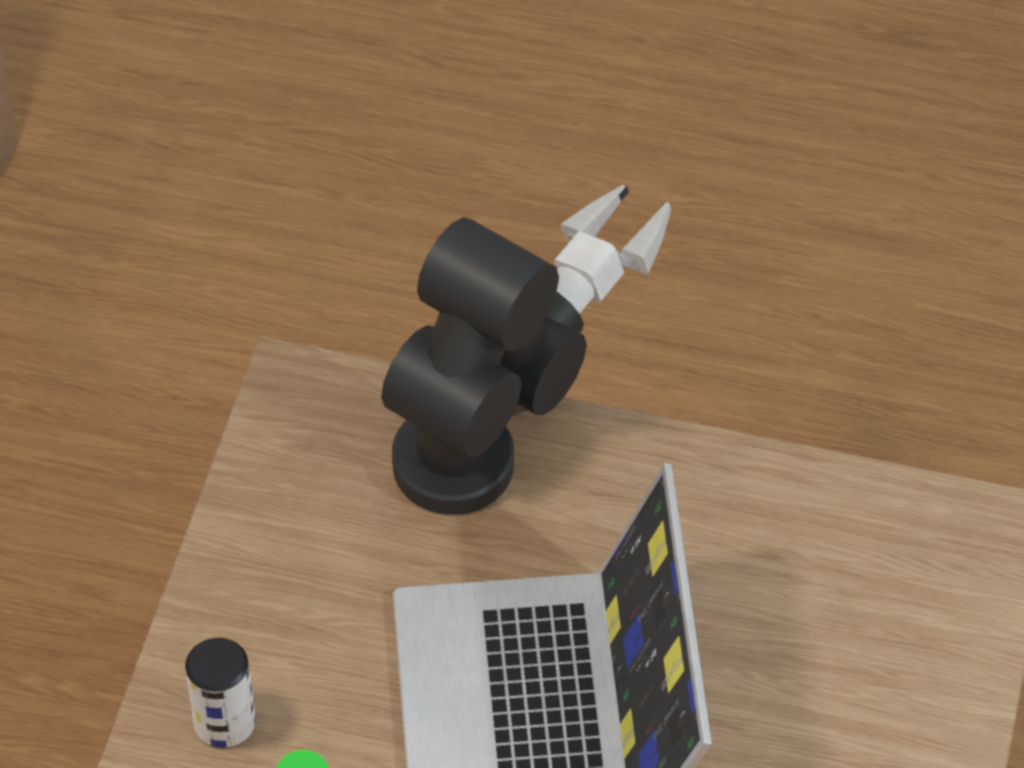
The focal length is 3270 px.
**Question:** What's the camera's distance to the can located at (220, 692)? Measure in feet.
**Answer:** Approx. 11.1 ft

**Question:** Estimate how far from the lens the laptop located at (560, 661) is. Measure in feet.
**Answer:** Approx. 11.6 ft

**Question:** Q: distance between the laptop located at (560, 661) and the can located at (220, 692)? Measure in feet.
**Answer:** Approx. 1.3 ft

